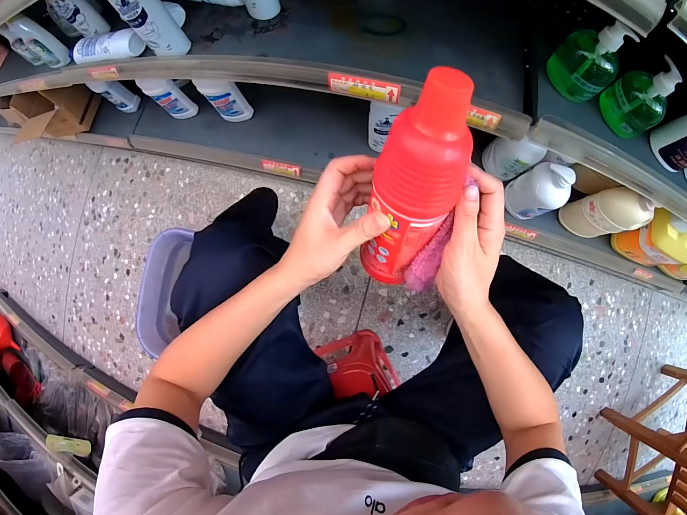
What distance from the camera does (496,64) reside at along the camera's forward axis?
37.8 centimetres

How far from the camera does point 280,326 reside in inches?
15.91

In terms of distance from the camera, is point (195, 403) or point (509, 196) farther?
point (509, 196)

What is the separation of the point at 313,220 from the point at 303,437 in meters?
0.304

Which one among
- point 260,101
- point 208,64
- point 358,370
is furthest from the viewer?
point 260,101

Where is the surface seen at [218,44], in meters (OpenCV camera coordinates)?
(-0.204, -0.337, 0.418)

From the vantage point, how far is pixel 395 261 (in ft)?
1.072

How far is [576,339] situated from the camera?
1.133 ft

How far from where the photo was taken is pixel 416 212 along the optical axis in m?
0.255

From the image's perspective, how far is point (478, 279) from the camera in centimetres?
27.1

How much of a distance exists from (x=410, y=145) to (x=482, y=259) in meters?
0.121

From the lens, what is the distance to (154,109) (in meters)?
0.764

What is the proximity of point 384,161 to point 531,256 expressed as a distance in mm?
768

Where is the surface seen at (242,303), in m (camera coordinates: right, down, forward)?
(-0.103, 0.048, 0.326)

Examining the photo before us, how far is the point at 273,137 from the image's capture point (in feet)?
2.409

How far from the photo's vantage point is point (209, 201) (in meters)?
0.879

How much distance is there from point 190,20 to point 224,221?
1.295 ft

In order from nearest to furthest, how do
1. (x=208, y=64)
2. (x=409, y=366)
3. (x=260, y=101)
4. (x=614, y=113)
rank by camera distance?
(x=614, y=113), (x=208, y=64), (x=260, y=101), (x=409, y=366)

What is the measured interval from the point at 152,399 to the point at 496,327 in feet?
1.163

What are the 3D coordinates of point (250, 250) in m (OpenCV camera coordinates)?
(-0.108, -0.008, 0.373)

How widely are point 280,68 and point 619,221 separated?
710mm

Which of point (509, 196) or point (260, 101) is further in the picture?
point (260, 101)
